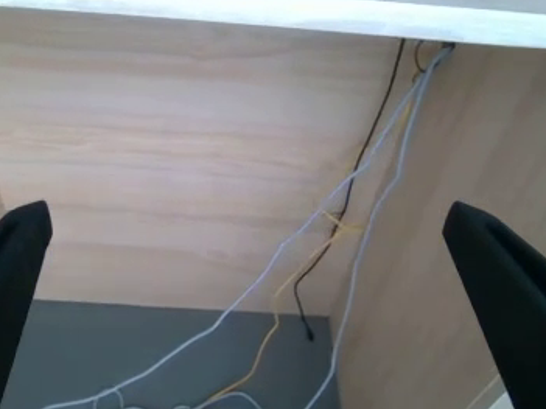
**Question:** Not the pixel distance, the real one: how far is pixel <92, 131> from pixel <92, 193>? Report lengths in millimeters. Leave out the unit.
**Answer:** 144

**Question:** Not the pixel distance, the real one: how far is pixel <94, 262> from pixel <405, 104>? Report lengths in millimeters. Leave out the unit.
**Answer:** 709

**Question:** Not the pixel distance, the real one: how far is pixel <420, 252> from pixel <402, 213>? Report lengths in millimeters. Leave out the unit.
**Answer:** 97

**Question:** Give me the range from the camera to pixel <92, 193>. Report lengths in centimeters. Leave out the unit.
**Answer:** 98.8

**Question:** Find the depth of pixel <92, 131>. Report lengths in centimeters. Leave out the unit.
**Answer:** 89.7

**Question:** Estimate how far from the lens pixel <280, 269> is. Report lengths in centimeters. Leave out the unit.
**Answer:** 114.5

